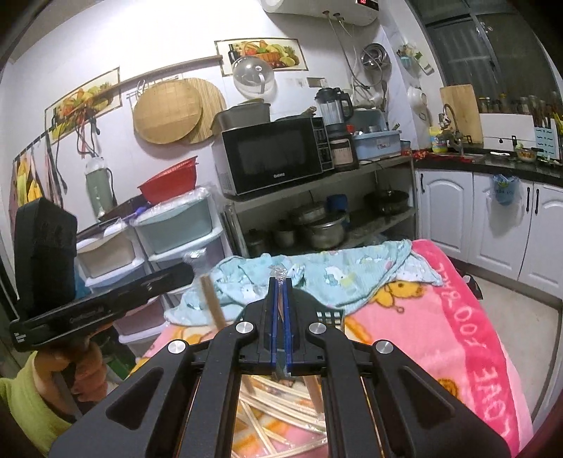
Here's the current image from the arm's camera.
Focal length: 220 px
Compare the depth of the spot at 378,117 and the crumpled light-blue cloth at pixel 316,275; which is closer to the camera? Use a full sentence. Between the crumpled light-blue cloth at pixel 316,275 and the spot at 378,117, the nearer to the camera turns out to be the crumpled light-blue cloth at pixel 316,275.
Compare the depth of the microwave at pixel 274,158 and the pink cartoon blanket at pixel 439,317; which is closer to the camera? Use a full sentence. Between the pink cartoon blanket at pixel 439,317 and the microwave at pixel 274,158, the nearer to the camera turns out to be the pink cartoon blanket.
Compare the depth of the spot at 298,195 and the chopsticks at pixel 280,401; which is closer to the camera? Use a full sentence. Between the chopsticks at pixel 280,401 and the spot at 298,195, the nearer to the camera turns out to be the chopsticks at pixel 280,401.
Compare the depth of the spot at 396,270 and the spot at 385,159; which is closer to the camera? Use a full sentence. Between the spot at 385,159 and the spot at 396,270, the nearer to the camera turns out to be the spot at 396,270.
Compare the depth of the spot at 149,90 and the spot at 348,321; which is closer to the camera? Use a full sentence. Between the spot at 348,321 and the spot at 149,90, the nearer to the camera turns out to be the spot at 348,321.
